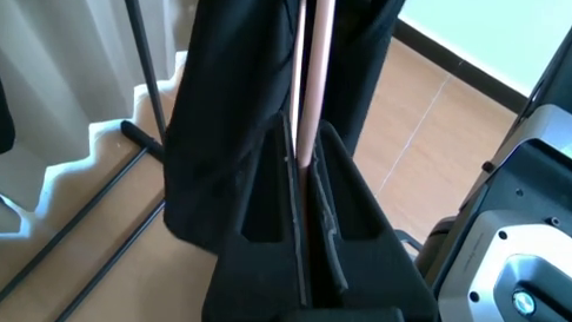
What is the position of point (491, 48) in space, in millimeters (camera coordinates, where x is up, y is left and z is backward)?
(404, -738, -1389)

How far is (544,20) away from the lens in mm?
1214

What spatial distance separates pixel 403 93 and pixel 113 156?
108.8 cm

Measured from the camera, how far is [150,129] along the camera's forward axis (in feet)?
4.117

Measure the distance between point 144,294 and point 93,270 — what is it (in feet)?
0.521

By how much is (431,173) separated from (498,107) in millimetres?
448

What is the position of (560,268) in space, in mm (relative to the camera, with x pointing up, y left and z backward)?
(-88, -225, -326)

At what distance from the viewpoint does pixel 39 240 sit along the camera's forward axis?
105.9 cm

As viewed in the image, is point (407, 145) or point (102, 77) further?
point (407, 145)

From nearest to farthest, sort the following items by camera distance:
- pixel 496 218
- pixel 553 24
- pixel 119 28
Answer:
pixel 496 218 < pixel 119 28 < pixel 553 24

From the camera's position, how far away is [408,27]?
152.5 centimetres

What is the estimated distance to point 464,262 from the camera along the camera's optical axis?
1.073 feet

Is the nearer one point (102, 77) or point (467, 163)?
point (102, 77)

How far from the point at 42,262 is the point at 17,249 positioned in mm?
84

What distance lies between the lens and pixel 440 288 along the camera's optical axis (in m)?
0.324

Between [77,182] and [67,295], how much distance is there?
1.083 ft

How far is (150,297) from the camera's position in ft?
3.470

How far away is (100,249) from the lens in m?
1.083

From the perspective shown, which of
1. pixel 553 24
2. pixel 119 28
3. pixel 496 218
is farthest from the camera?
pixel 553 24

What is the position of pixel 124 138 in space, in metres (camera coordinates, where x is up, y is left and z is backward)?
(0.074, 0.537, -1.231)

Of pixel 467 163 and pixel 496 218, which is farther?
pixel 467 163

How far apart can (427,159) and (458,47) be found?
45.6cm

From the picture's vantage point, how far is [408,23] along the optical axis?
4.966 ft
